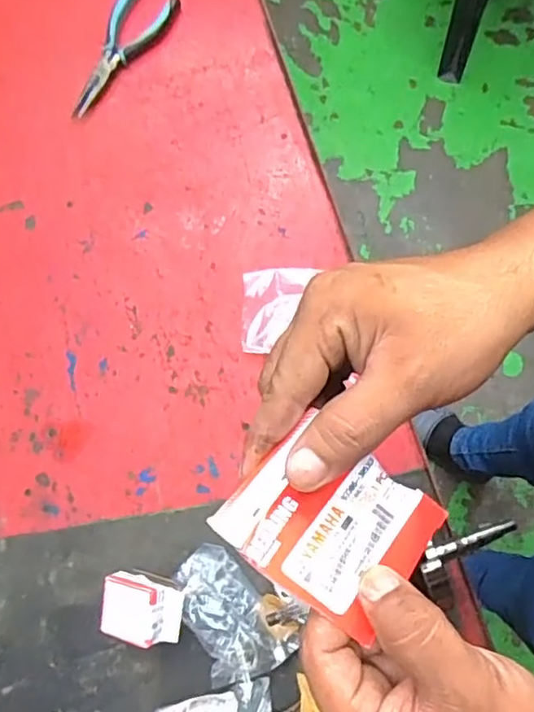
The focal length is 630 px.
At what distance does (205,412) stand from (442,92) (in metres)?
1.217

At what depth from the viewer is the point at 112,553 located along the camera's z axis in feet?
2.128

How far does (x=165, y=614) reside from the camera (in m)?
0.574

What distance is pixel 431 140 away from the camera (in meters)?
1.525

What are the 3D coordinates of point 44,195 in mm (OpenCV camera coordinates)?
(-264, -182, 790)

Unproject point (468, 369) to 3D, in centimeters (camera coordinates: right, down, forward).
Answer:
(8.2, 0.8, 25.6)

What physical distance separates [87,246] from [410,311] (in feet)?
1.911

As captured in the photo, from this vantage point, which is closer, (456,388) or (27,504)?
(456,388)

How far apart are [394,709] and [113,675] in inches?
18.47

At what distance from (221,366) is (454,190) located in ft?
3.276

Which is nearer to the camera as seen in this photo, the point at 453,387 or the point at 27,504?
the point at 453,387

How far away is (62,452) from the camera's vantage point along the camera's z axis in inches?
27.16

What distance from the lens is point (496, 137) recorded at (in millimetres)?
1499

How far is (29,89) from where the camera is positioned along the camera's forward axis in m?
0.837

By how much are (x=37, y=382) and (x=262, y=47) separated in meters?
0.491

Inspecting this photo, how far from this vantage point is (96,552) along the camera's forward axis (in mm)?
649

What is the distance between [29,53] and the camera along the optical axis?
2.799 feet

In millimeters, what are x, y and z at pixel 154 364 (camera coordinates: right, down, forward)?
(-125, 16, 712)

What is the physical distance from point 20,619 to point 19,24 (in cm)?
72.8

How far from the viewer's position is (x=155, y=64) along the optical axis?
0.831 m
